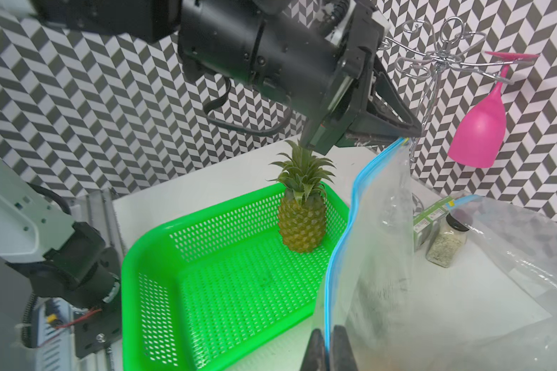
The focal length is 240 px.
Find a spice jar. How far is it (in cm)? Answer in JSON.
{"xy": [449, 239], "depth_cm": 43.5}
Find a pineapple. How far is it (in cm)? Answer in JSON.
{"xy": [302, 173], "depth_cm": 39.8}
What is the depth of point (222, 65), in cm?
18.0
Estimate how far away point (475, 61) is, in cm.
48.7
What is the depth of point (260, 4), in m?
0.167
